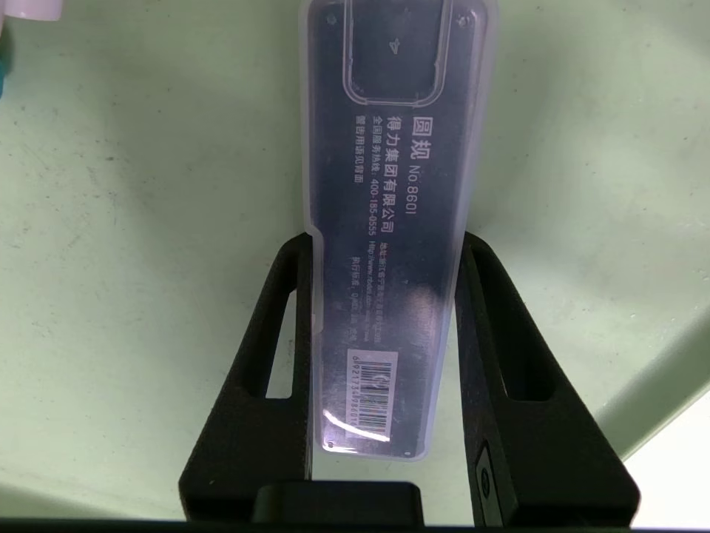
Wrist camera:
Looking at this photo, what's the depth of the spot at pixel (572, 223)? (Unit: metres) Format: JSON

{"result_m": 0.12}

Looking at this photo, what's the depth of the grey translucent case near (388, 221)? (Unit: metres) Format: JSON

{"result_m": 0.13}

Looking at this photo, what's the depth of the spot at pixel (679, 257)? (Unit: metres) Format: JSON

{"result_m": 0.13}

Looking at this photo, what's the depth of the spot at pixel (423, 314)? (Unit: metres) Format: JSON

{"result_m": 0.14}

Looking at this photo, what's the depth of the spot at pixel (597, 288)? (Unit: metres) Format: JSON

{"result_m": 0.13}

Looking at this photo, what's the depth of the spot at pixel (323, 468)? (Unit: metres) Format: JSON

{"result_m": 0.20}

